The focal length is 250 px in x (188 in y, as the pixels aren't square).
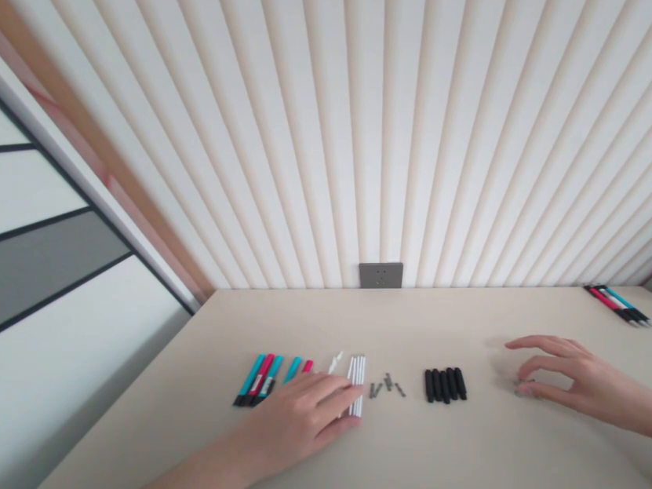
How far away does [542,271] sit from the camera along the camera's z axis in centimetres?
44.9

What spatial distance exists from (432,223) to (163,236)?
902mm

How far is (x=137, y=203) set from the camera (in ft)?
1.490

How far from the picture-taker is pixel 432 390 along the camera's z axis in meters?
0.294

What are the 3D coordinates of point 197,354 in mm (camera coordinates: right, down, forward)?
(-192, 223, 418)

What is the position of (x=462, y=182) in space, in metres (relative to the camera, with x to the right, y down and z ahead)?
(0.527, -0.319, 0.890)

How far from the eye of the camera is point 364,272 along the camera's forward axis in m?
0.499

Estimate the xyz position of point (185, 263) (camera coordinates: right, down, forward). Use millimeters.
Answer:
(-265, 50, 548)

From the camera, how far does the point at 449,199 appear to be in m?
0.941

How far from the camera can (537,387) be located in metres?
0.243

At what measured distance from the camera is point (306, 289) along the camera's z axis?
555mm

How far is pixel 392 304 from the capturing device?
471mm

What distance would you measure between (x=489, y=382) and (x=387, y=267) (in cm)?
28.5

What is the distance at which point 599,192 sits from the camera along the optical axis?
32.2cm
